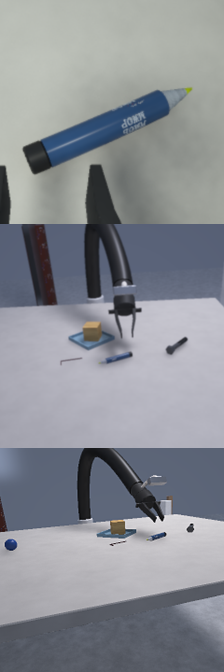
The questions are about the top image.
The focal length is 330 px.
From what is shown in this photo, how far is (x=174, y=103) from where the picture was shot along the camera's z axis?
0.193 meters

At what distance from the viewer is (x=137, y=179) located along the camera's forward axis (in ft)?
0.610

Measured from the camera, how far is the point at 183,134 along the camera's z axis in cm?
20.1

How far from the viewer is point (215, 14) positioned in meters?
0.240

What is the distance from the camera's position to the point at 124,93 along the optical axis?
0.202 metres

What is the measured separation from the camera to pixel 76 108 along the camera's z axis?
0.193 metres

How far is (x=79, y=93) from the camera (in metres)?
0.196
